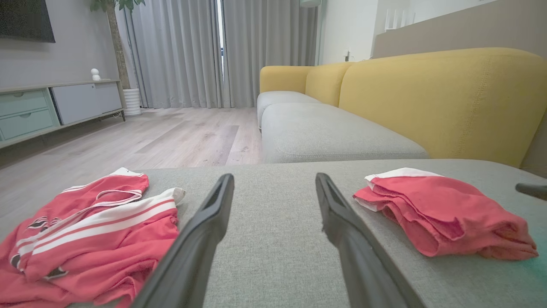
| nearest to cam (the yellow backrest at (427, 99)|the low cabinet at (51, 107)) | the yellow backrest |
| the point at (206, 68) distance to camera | 3.46 metres |
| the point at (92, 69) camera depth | 2.36 metres |
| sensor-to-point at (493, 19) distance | 0.80 metres |
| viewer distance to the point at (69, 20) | 2.13 metres |
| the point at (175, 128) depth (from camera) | 2.33 metres |
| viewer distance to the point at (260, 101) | 2.14 metres |
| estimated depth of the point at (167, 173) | 0.43 metres |
